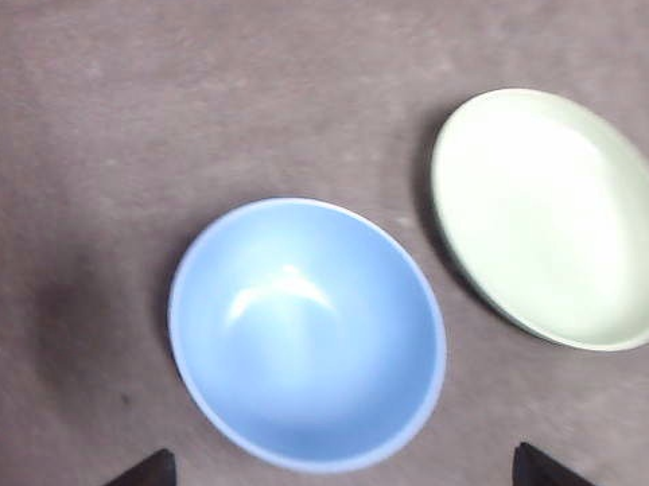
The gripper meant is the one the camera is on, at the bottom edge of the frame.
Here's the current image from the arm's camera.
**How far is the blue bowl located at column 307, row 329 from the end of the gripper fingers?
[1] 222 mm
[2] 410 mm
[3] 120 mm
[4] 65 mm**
1

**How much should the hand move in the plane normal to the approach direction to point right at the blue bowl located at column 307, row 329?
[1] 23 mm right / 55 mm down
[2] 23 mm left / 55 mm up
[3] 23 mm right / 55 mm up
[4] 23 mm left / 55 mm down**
4

